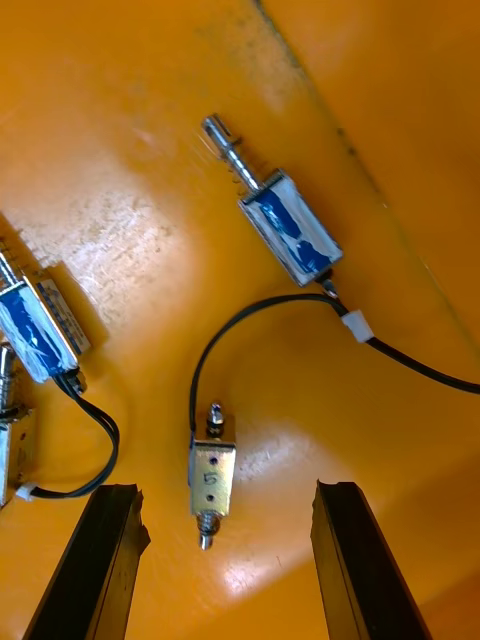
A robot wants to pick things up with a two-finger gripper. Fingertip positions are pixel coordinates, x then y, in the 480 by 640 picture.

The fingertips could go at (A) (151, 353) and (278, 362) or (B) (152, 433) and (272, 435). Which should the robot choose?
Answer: B

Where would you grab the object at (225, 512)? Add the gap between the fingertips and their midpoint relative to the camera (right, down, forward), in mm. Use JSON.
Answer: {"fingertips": [[158, 471], [260, 475]], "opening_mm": 36, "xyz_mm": [-7, 58, 140]}

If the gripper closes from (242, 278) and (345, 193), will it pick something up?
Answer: Yes

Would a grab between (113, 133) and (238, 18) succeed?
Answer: No

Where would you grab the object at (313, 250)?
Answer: [[220, 249], [326, 167]]

